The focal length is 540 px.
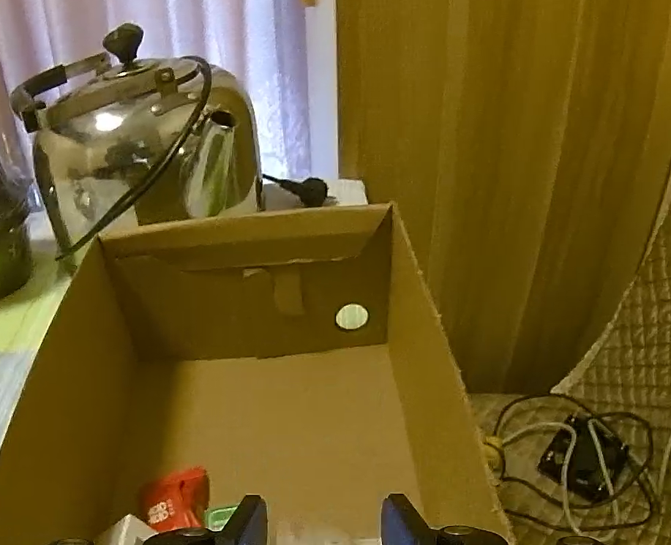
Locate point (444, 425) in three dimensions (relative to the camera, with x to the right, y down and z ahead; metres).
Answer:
(0.055, 0.076, 0.263)

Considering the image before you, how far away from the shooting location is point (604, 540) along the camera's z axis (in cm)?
58.1

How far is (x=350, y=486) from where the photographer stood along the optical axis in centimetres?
33.7

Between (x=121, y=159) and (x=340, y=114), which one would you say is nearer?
(x=121, y=159)

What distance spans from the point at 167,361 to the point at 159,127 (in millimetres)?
194

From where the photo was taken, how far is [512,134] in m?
0.679

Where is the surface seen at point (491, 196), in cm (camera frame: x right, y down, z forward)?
(21.3, -11.0, 73.2)

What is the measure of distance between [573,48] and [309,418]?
561 mm

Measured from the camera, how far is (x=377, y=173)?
0.704 metres

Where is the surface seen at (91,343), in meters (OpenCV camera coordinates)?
(-0.159, 0.042, 0.330)

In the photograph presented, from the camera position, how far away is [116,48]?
0.445 metres

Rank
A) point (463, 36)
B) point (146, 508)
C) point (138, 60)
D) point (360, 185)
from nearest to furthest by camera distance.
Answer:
point (146, 508) → point (138, 60) → point (463, 36) → point (360, 185)

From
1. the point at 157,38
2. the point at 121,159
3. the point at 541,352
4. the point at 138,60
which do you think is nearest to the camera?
the point at 121,159

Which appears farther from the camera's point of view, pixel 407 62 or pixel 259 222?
pixel 407 62

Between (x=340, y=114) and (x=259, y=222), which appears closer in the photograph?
(x=259, y=222)

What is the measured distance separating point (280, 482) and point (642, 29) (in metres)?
0.697

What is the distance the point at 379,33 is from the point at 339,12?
5.1cm

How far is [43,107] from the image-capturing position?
371 millimetres

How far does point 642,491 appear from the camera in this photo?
2.038 feet

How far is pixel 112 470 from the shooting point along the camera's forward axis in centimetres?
32.9

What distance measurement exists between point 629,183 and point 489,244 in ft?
0.796

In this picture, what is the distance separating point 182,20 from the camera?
130.9 centimetres

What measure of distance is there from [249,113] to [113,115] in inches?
4.97
